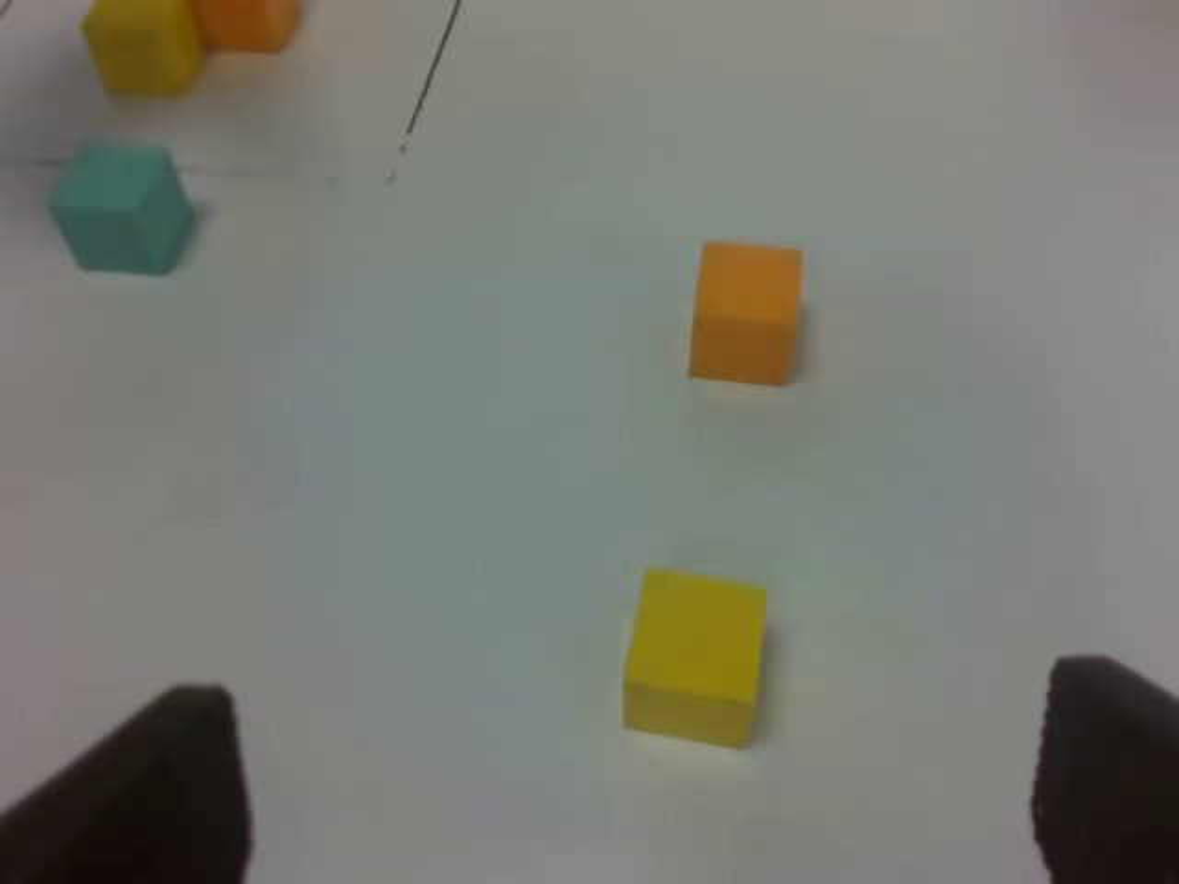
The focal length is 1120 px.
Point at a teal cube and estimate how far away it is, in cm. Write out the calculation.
Location: (124, 216)
Edges: (52, 202), (193, 214)
Span in the image = √((193 - 52)² + (214 - 202)²) = 142 px
True span ≈ 6.1 cm
Distance = focal length × true span / span in the image = 1120 × 6.1 / 142 = 48.1 cm
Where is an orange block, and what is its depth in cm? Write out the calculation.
Location: (750, 284)
Edges: (740, 382), (754, 245)
Span in the image = √((754 - 740)² + (382 - 245)²) = 138 px
True span ≈ 5.6 cm
Distance = focal length × true span / span in the image = 1120 × 5.6 / 138 = 45.4 cm
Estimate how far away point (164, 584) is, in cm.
41.2
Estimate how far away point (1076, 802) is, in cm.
11.1
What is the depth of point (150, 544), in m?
0.423
